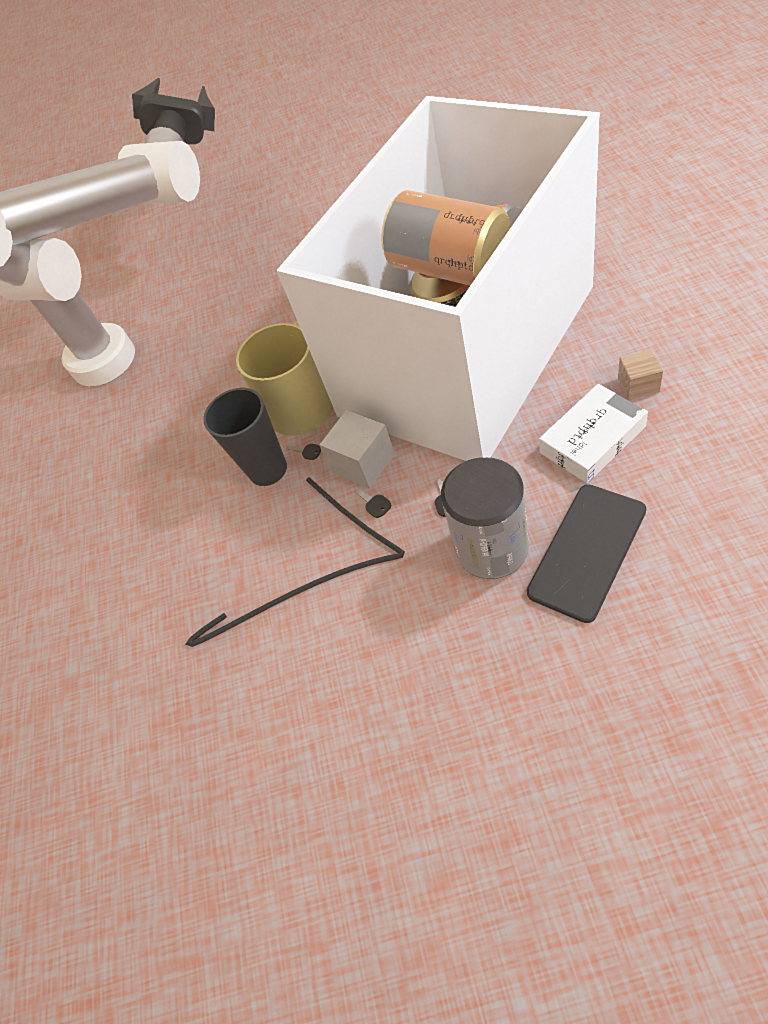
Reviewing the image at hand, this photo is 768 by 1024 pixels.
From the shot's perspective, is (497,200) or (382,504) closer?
(382,504)

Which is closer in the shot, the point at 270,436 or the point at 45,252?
the point at 270,436

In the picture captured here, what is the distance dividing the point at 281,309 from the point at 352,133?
0.422 meters

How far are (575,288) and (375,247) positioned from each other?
240 millimetres

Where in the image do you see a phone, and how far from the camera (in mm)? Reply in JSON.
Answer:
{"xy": [586, 553], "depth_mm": 689}

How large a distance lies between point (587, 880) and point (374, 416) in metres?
0.505

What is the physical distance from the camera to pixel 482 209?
2.167 feet

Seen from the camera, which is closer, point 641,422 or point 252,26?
point 641,422

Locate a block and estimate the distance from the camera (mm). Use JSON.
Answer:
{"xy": [640, 374], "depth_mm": 757}

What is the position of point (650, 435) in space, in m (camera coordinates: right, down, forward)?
(0.283, -0.081, 0.755)

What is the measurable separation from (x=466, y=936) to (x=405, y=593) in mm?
301

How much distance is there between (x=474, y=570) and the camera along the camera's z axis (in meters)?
0.696

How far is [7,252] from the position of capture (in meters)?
0.795

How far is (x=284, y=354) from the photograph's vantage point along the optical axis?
2.840 ft

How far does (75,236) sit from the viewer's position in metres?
1.216

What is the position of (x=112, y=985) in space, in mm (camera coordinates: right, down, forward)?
(-223, 389, 583)

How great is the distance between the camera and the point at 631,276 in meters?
0.885

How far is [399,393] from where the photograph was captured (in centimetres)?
74.7

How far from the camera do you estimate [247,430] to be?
0.738 m
